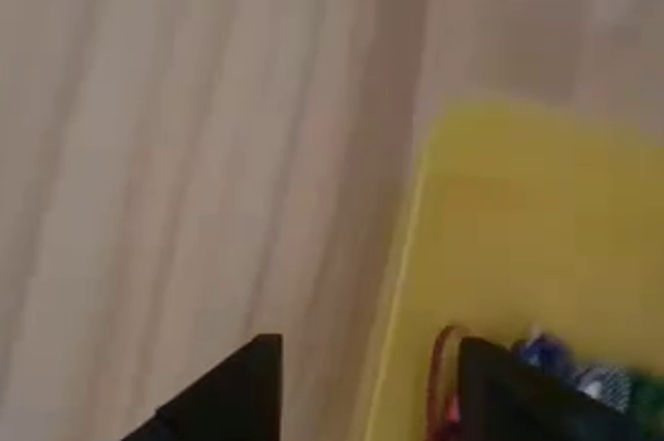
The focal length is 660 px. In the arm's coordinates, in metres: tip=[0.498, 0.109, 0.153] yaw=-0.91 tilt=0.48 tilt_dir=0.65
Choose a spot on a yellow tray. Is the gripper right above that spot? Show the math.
Yellow tray: pixel (588, 231)
Going straight down, the gripper lands at: (345, 356)
Error right in the image ≈ 0.099 m
Error up in the image ≈ 0.051 m
Image right, in the arm's axes = (cos(yaw), sin(yaw)) = (cos(-0.91), sin(-0.91)) = (0.614, -0.790)
Image up, in the arm's axes = (-sin(yaw), cos(yaw)) = (0.790, 0.614)
Move = error right × image right + error up × image up = 0.099 × (0.614, -0.790) + 0.051 × (0.790, 0.614) = (0.101, -0.047) m
Goal = tip + move = (0.498, 0.109) + (0.101, -0.047) = (0.599, 0.062) m
Distance to move = √(0.101² + (-0.047)²) = 0.111 m
Lined up (within 0.02 m)? 0.111 ≥ 0.02, so no
